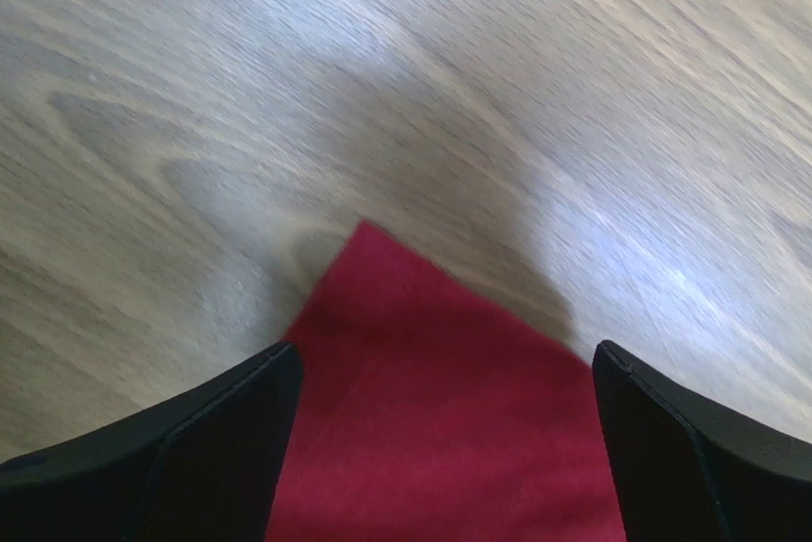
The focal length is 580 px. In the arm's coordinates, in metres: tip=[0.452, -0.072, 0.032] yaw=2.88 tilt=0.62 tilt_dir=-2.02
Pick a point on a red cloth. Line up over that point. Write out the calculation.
Red cloth: at (447, 501)
Spot straight below the gripper: (442, 341)
Gap right in the image ≈ 0.000 m
Gap up in the image ≈ -0.052 m
Image right, in the arm's axes = (cos(yaw), sin(yaw)) = (cos(2.88), sin(2.88)) = (-0.966, 0.259)
Image up, in the arm's axes = (-sin(yaw), cos(yaw)) = (-0.259, -0.966)
Move = gap right · image right + gap up · image up = 0.000 · (-0.966, 0.259) + (-0.052) · (-0.259, -0.966) = (0.013, 0.050) m
Target = tip + move = (0.452, -0.072) + (0.013, 0.050) = (0.465, -0.022) m
Length of the move = √(0.013² + 0.050²) = 0.052 m
Lined up before moving (within 0.02 m)? 0.052 ≥ 0.02, so no
